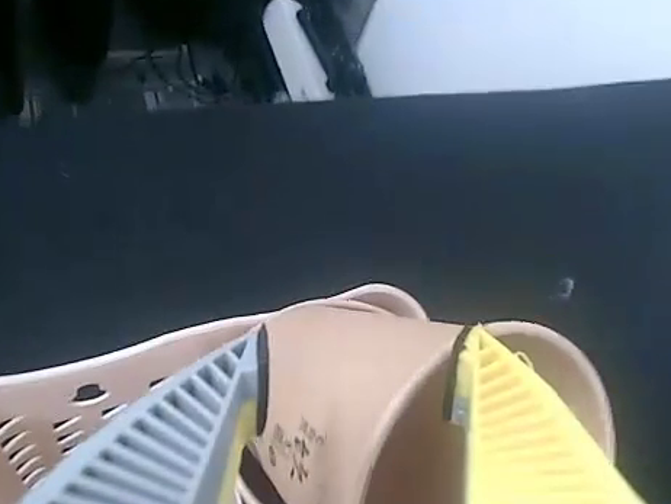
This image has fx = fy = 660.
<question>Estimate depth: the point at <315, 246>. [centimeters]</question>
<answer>Approximately 41.2 centimeters.</answer>
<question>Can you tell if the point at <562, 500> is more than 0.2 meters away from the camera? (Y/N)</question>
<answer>N.</answer>
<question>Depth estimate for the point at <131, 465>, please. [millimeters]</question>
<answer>Approximately 89 millimeters.</answer>
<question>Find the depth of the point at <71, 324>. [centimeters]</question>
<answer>Approximately 35.5 centimeters.</answer>
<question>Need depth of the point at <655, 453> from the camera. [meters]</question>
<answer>Approximately 0.401 meters.</answer>
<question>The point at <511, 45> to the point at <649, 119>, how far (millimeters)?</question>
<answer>Approximately 251 millimeters.</answer>
